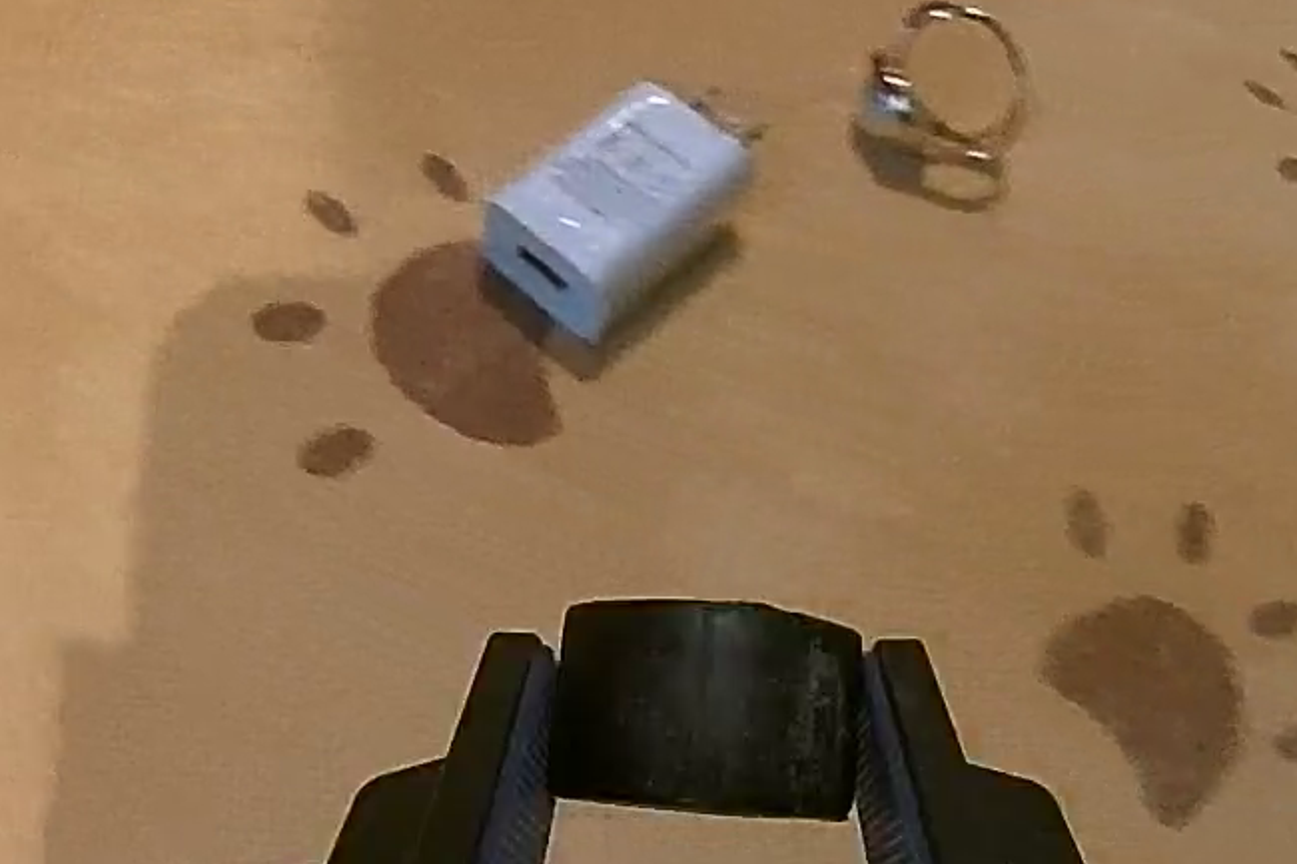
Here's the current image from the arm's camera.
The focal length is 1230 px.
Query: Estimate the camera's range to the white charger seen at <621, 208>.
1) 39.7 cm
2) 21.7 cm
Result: 2
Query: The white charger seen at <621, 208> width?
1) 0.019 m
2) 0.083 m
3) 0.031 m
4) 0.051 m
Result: 3
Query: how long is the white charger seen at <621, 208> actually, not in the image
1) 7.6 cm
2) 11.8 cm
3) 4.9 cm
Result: 3
